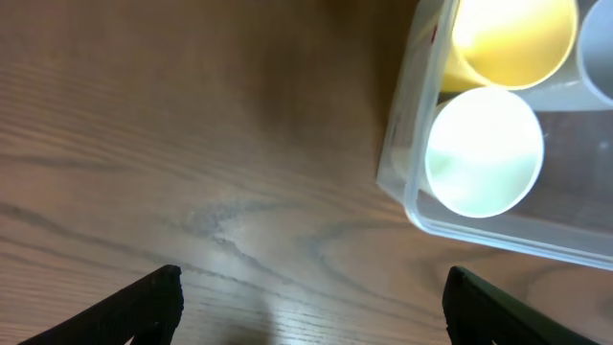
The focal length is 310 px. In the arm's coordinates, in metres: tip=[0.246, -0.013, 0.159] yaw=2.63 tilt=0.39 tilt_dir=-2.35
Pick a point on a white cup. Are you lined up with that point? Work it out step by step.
White cup: pixel (576, 90)
Spot straight below the gripper: (286, 199)
Gap right in the picture ~ 0.196 m
Gap up in the picture ~ 0.085 m
Picture right, in the arm's axes = (cos(yaw), sin(yaw)) = (cos(2.63), sin(2.63)) = (-0.872, 0.490)
Picture up, in the arm's axes = (-sin(yaw), cos(yaw)) = (-0.490, -0.872)
Move = gap right * picture right + gap up * picture up = 0.196 * (-0.872, 0.490) + 0.085 * (-0.490, -0.872) = (-0.213, 0.022) m
New position = tip + move = (0.246, -0.013) + (-0.213, 0.022) = (0.033, 0.009) m
Length of the move = sqrt((-0.213)**2 + 0.022**2) = 0.214 m
Lined up (within 0.02 m)? 0.214 >= 0.02, so no
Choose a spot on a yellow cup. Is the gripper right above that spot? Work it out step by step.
Yellow cup: pixel (513, 34)
Spot straight below the gripper: (286, 199)
Gap right in the picture ~ 0.158 m
Gap up in the picture ~ 0.125 m
Picture right, in the arm's axes = (cos(yaw), sin(yaw)) = (cos(2.63), sin(2.63)) = (-0.872, 0.490)
Picture up, in the arm's axes = (-sin(yaw), cos(yaw)) = (-0.490, -0.872)
Move = gap right * picture right + gap up * picture up = 0.158 * (-0.872, 0.490) + 0.125 * (-0.490, -0.872) = (-0.199, -0.032) m
New position = tip + move = (0.246, -0.013) + (-0.199, -0.032) = (0.047, -0.045) m
Length of the move = sqrt((-0.199)**2 + (-0.032)**2) = 0.202 m
Lined up (within 0.02 m)? 0.202 >= 0.02, so no
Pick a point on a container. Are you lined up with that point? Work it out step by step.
Container: pixel (556, 226)
Spot straight below the gripper: (286, 199)
Gap right in the picture ~ 0.257 m
Gap up in the picture ~ -0.027 m
Picture right, in the arm's axes = (cos(yaw), sin(yaw)) = (cos(2.63), sin(2.63)) = (-0.872, 0.490)
Picture up, in the arm's axes = (-sin(yaw), cos(yaw)) = (-0.490, -0.872)
Move = gap right * picture right + gap up * picture up = 0.257 * (-0.872, 0.490) + (-0.027) * (-0.490, -0.872) = (-0.211, 0.149) m
New position = tip + move = (0.246, -0.013) + (-0.211, 0.149) = (0.035, 0.136) m
Length of the move = sqrt((-0.211)**2 + 0.149**2) = 0.258 m
Lined up (within 0.02 m)? 0.258 >= 0.02, so no
